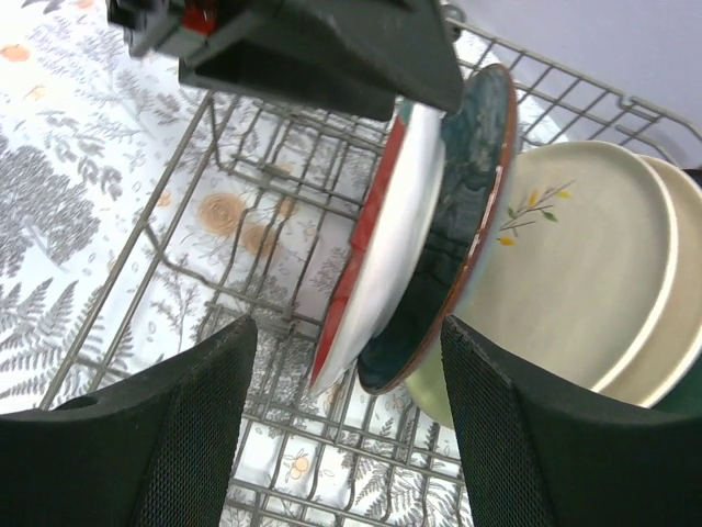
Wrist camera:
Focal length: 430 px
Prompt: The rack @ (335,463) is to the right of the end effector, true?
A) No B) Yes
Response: A

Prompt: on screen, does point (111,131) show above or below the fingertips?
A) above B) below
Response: A

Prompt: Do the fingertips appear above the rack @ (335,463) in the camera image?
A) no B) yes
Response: B

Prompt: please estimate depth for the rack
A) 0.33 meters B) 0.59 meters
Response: A

